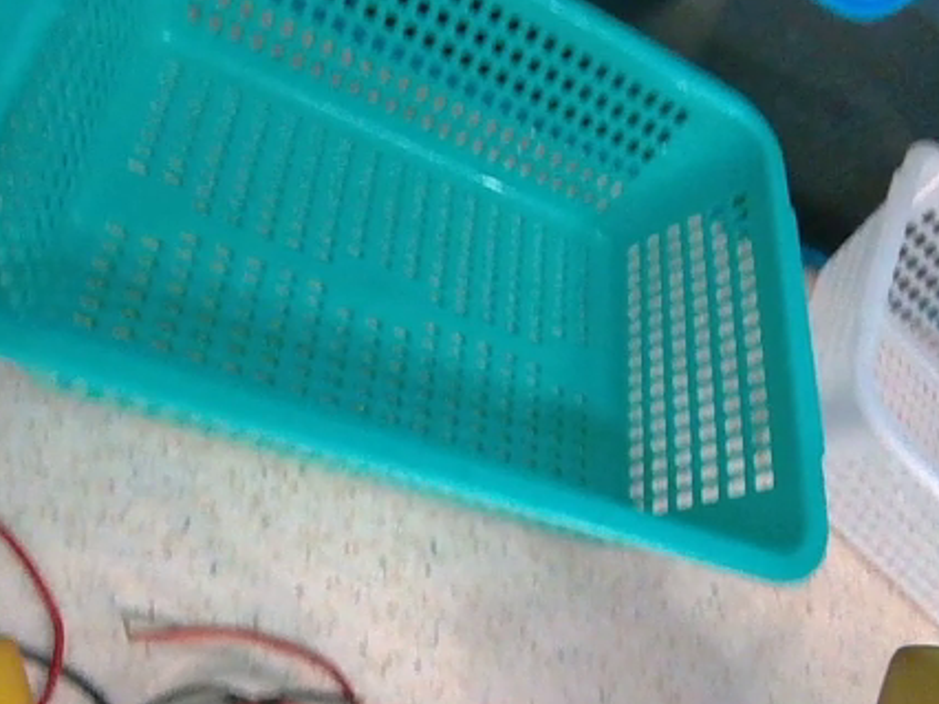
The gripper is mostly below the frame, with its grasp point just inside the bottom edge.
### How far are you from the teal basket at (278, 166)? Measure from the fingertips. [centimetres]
35.9 centimetres

